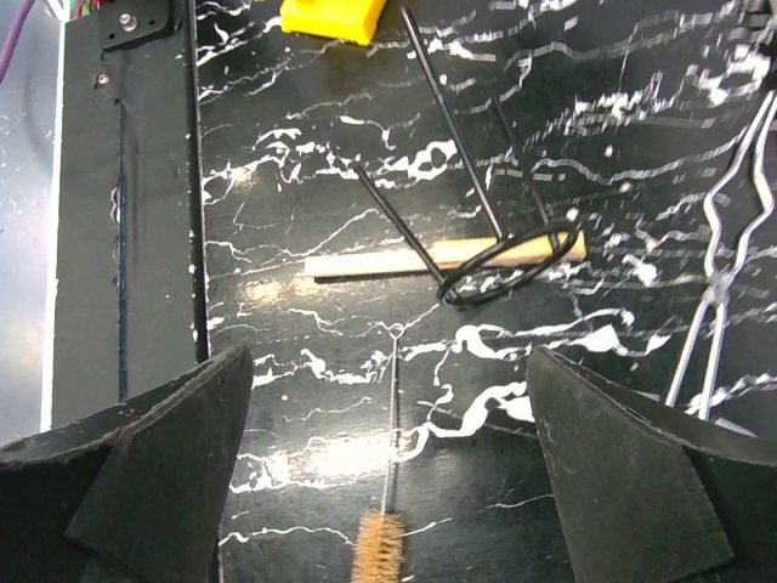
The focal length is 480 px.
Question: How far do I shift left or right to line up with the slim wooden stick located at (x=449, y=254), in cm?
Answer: Maybe 3.7 cm to the right.

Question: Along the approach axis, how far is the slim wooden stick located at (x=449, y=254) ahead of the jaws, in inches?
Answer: Approx. 5.0 in.

